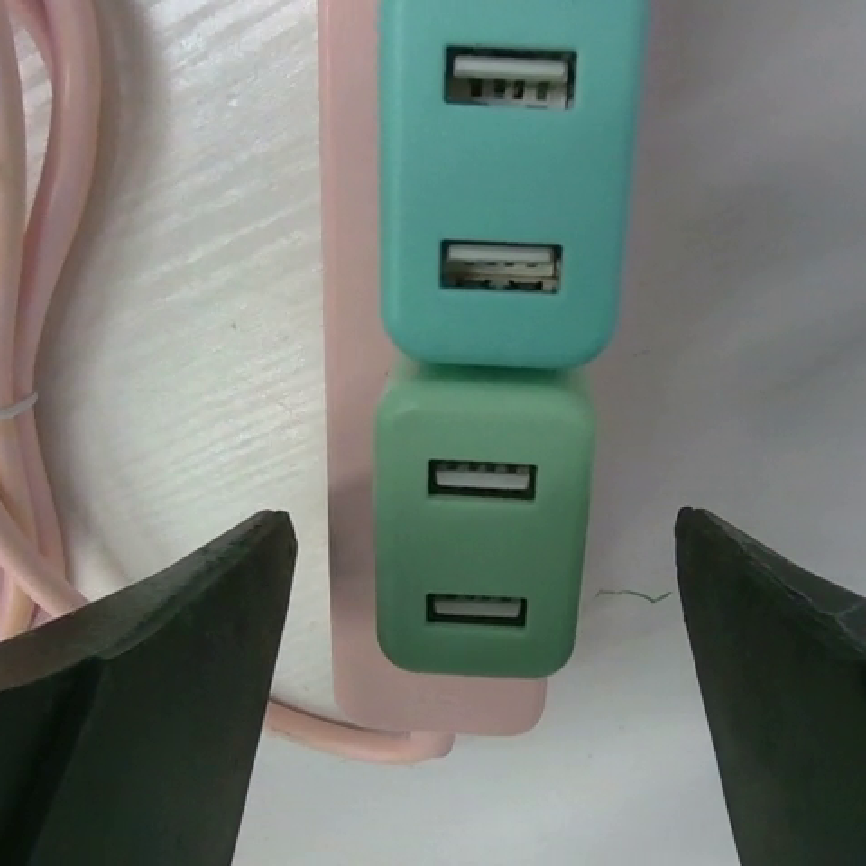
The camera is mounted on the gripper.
Q1. In the camera image, which way does the gripper travel when it goes straight from the teal plug seen at <504, 172> over to the strip seen at <350, 543>: left or right?
A1. left

Q2. To check whether a tray fits between them, you run a ruler from the teal plug seen at <504, 172> toward the strip seen at <350, 543>. Which way in the picture does it point, left or right?
A2. left

Q3. If the lens is focused on the strip seen at <350, 543>, should I tell the photographer to turn the focus nearer or farther to sharpen the end green plug seen at <482, 543>?
A3. nearer

Q4. Moving straight at a fixed speed, which of the teal plug seen at <504, 172> or the strip seen at <350, 543> would take the camera more seconds to touch?
A4. the strip

